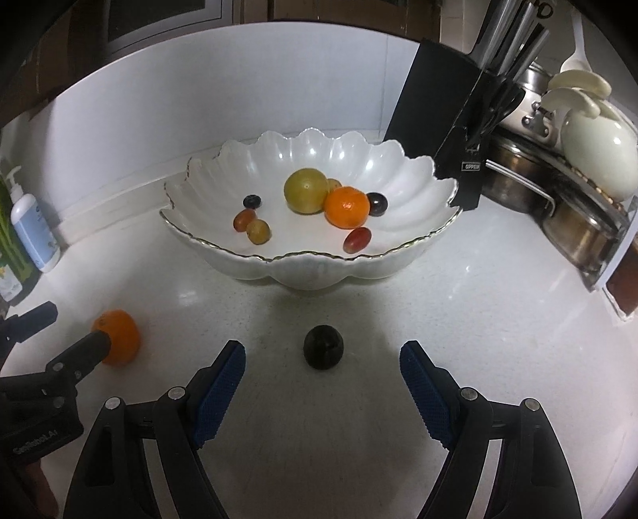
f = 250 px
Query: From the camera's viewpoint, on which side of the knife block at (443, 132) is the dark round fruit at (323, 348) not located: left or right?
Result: Right.
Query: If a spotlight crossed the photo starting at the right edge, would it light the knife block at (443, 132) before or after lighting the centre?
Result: Before.
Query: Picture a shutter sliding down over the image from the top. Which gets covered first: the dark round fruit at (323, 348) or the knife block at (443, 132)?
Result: The knife block.
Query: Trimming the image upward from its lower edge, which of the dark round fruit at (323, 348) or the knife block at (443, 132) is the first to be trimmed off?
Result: The dark round fruit.
